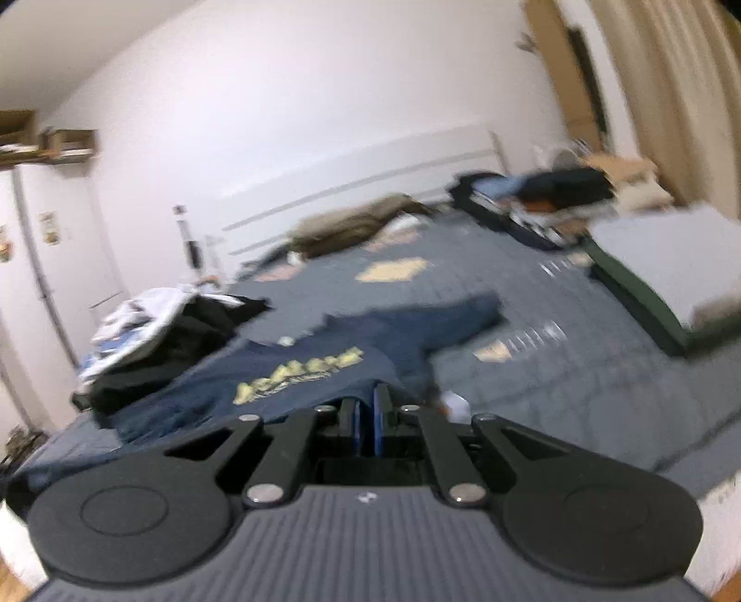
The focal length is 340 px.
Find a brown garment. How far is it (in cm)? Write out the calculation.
Location: (335, 230)
Edge pixels: (291, 242), (425, 206)
Apparent size = √((425 − 291)² + (242 − 206)²) = 139 px
Actual size ≈ 72.2 cm
Depth = focal length × actual size ÷ apparent size = 340 × 72.2 ÷ 139 = 176.6 cm
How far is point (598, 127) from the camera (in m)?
1.367
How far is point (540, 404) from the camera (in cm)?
32.8
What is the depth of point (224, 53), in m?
1.646
